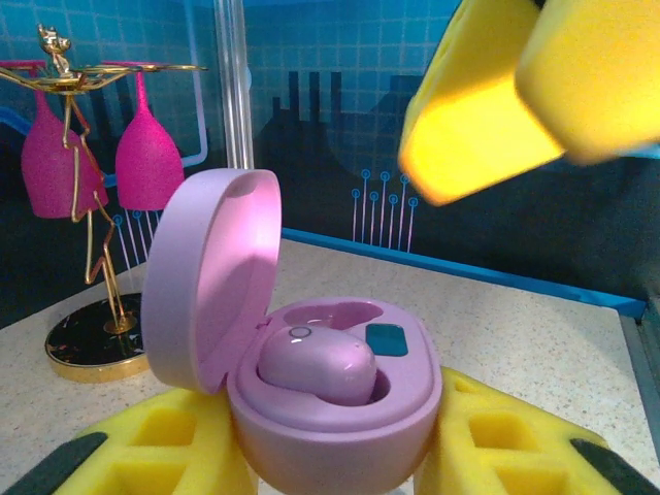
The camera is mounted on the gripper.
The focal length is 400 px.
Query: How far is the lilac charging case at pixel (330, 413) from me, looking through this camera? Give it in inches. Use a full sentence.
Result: Seen from the camera, the lilac charging case at pixel (330, 413) lies at a depth of 2.3 in.
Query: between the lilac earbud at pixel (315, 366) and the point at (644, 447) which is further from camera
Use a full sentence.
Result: Comparing the point at (644, 447) and the lilac earbud at pixel (315, 366), the more distant object is the point at (644, 447).
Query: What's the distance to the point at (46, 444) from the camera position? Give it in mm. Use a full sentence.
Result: In camera coordinates, the point at (46, 444) has a depth of 347 mm.
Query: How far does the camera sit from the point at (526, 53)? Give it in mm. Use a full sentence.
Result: Seen from the camera, the point at (526, 53) lies at a depth of 49 mm.
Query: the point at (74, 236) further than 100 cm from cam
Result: no
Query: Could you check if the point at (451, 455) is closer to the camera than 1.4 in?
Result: no
